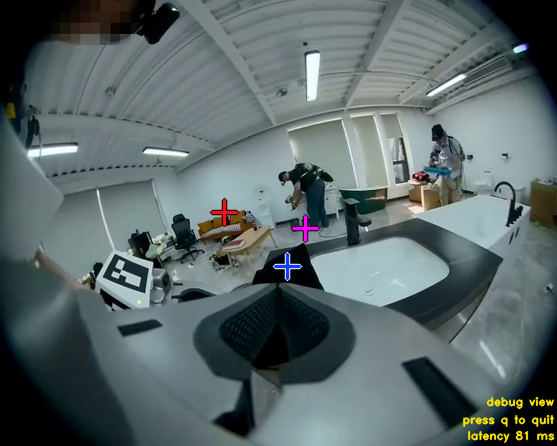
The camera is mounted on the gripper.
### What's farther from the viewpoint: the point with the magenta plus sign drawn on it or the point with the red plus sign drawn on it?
the point with the red plus sign drawn on it

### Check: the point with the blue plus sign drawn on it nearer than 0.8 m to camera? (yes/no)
yes

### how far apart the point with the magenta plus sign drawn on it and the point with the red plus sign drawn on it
2.52 m

